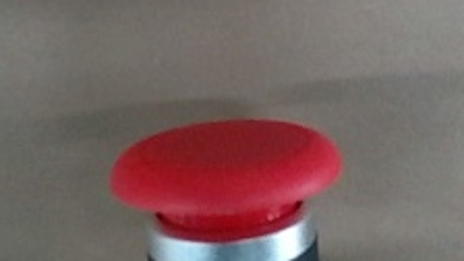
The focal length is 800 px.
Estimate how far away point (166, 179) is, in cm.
12.8
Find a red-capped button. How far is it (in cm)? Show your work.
Pixel: (228, 179)
Edges: (112, 180), (334, 180)
Apparent span = 334 - 112 = 222 px
Real span ≈ 3.6 cm
Distance from the camera = focal length × real span / apparent span = 800 × 3.6 / 222 = 13.0 cm
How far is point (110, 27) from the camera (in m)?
0.166
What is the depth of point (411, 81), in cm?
17.3
